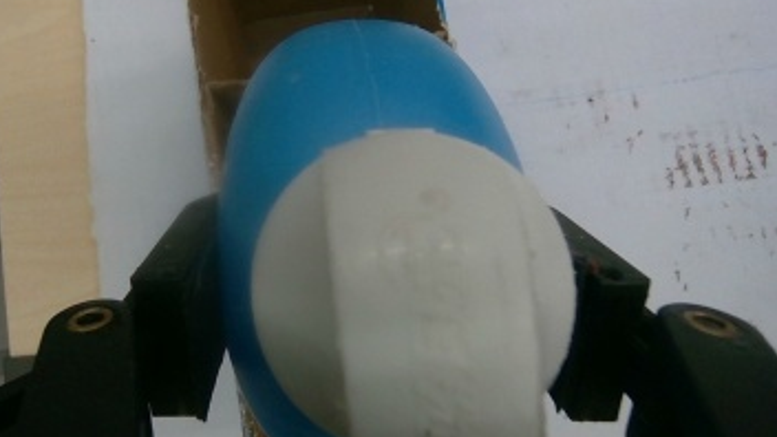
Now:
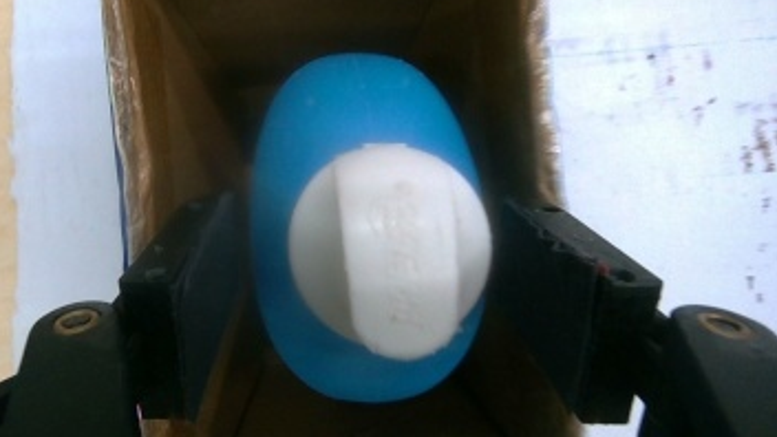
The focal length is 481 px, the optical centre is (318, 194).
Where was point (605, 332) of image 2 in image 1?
on the gripper
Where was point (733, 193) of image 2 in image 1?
[661, 205]
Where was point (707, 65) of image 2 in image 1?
[635, 104]
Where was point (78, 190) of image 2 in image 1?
[143, 229]
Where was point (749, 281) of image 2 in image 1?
[677, 274]
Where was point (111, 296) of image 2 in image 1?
hidden
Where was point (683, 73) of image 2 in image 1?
[616, 112]
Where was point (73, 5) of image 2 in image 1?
[131, 83]
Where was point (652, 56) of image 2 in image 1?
[591, 99]
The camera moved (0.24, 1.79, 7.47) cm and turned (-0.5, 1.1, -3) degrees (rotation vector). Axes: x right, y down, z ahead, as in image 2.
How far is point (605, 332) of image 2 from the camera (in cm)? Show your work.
In image 1: it moves with the camera, so can't triangulate
Estimated depth ≈ 6.9 cm
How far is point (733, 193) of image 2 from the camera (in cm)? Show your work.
In image 1: (661, 205)
Lens distortion: small
Without the rotation = (661, 205) rotated by (0.5, -1.1, 3) degrees = (646, 218)
Shift in x = 646 - 733 = -87 px
Pixels from centre = 646 - 318 = 328 px
Depth = (focal length * move right - pixels from centre * move ahead) / shift = (481 * 0.24 - 328 * 7.47) / (-87) = (115.44 - 2450.16) / (-87) = -2334.72 / (-87) = 26.8 cm
